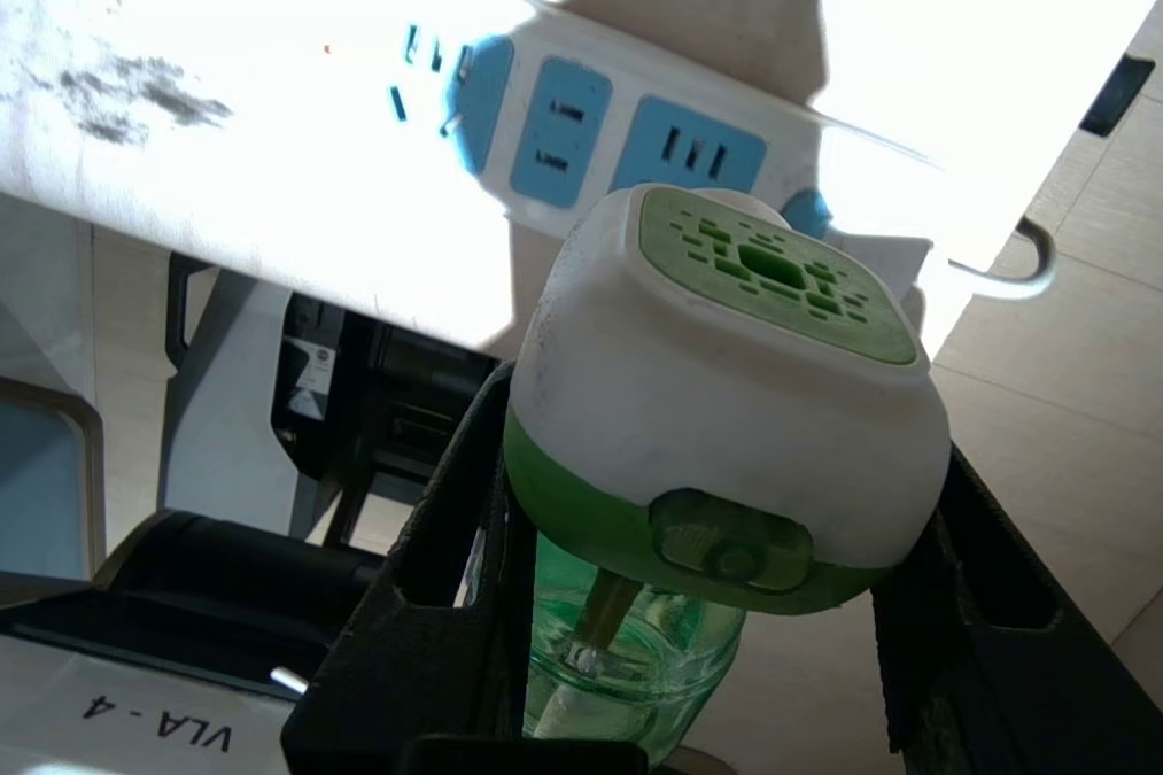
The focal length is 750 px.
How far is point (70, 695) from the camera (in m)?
0.32
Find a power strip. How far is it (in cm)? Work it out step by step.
Location: (570, 113)
Edges: (385, 56), (912, 261)
Apparent size = √((912 − 385)² + (261 − 56)²) = 565 px
Physical size ≈ 16.5 cm
Depth = focal length × physical size / apparent size = 750 × 16.5 / 565 = 21.9 cm
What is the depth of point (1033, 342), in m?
1.11
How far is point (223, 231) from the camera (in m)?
0.24
